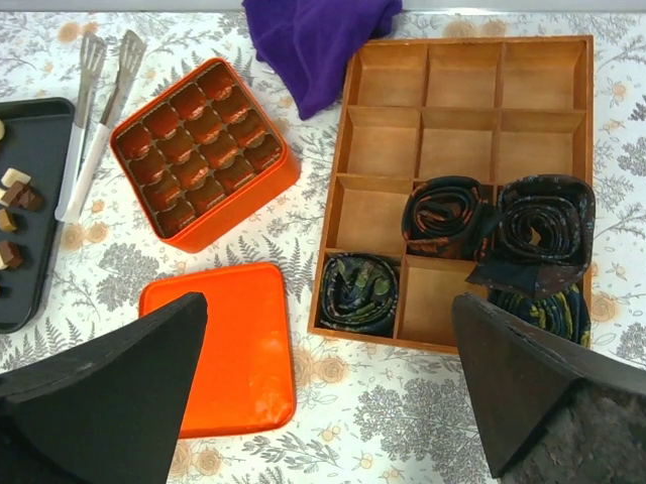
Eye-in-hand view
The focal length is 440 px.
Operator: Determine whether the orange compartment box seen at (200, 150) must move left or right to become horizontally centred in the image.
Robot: right
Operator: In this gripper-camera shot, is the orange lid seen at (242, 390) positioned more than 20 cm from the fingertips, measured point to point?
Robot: yes
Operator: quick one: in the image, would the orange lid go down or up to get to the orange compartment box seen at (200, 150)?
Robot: up
